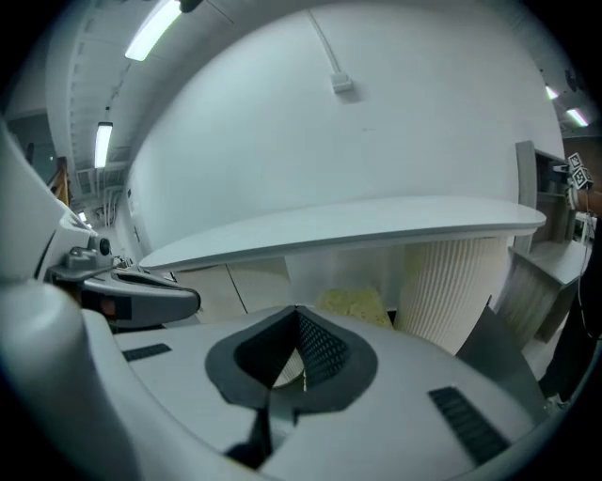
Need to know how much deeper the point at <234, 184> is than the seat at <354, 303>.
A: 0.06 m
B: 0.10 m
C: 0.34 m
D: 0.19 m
C
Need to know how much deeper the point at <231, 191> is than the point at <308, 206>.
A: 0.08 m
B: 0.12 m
B
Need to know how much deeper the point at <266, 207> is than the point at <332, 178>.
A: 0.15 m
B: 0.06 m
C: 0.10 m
A
